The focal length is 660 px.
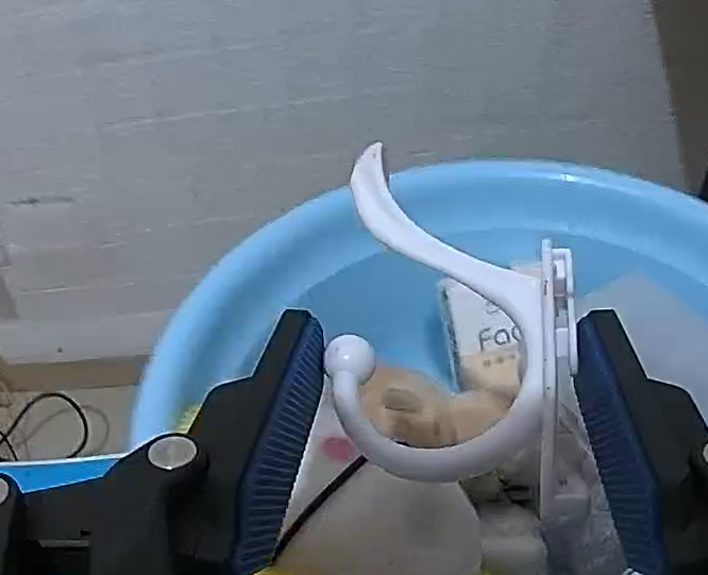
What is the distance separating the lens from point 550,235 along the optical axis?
0.283 metres

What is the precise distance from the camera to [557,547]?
0.185 meters

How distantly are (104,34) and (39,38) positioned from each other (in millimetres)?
76

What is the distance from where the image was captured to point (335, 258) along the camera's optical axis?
10.86 inches

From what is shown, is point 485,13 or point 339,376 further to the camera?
point 485,13

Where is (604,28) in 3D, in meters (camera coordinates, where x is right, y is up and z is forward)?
(0.287, 0.294, 0.668)

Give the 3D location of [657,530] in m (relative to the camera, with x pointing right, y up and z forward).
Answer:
(0.036, -0.032, 0.071)

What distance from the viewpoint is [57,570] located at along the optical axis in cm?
7.5

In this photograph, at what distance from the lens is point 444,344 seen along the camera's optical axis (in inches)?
11.65

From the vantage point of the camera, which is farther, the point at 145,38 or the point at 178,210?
the point at 178,210

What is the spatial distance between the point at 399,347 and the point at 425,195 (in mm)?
69

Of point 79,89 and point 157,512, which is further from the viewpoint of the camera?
point 79,89

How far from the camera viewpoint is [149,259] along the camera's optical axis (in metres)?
0.830

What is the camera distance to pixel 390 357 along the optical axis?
0.959 feet

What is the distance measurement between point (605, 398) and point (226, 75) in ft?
2.094

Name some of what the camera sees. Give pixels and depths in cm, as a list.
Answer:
- blue basin (270,290): 25.9 cm
- white plastic hook (444,259): 14.2 cm

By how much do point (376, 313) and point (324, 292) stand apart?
27mm

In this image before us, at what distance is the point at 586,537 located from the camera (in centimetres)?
17.4
